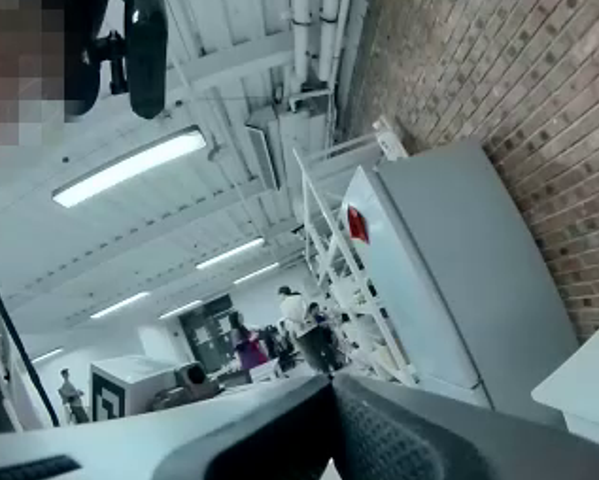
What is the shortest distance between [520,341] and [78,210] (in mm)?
3784

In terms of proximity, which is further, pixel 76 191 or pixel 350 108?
pixel 350 108

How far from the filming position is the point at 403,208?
0.93 m

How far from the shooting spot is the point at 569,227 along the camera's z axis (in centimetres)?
78.4

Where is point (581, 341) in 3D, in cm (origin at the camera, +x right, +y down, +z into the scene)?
(118.3, 44.1, 84.5)

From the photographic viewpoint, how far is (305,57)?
5.236 feet

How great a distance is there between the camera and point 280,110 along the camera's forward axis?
2.26 m

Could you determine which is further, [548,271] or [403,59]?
[403,59]

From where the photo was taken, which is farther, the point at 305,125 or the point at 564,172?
the point at 305,125

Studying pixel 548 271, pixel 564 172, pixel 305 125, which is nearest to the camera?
pixel 564 172

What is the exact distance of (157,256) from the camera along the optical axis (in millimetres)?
4047

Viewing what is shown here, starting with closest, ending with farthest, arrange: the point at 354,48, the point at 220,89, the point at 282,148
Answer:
the point at 354,48 → the point at 220,89 → the point at 282,148

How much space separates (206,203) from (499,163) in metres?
3.33

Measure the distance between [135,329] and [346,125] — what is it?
4.12 meters

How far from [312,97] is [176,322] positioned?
356.3 cm

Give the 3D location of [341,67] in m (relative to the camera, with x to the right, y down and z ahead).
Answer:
(0.300, -1.365, 2.044)

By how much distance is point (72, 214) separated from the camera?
276.2cm

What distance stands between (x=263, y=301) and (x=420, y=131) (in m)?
3.09

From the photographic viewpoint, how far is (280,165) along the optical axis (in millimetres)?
3019

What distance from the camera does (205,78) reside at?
1.72 metres

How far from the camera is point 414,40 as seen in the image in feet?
3.84

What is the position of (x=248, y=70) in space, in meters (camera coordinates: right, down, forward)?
(-0.371, -1.154, 1.811)

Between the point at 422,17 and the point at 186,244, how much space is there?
3896 millimetres
